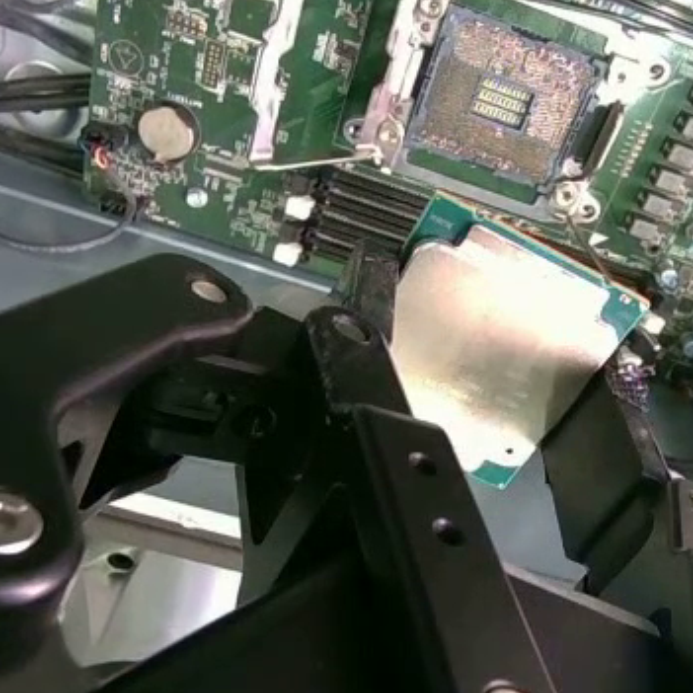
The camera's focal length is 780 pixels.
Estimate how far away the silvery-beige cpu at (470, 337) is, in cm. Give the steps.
Physical size ≈ 4.0 cm
Endpoints: (395, 295), (576, 397)
Size in the image = √((576 - 395)² + (397 - 295)²) = 208 px
Depth = focal length · physical size / size in the image = 780 · 4.0 / 208 = 15.0 cm
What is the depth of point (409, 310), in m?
0.14
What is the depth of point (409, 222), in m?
0.31
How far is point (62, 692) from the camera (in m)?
0.06
